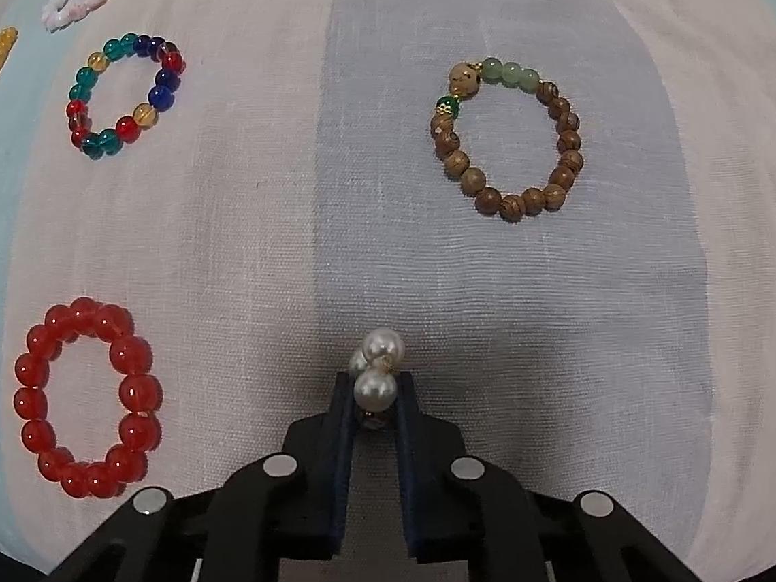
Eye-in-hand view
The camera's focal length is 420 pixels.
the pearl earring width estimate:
1.4 cm
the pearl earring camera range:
11.7 cm
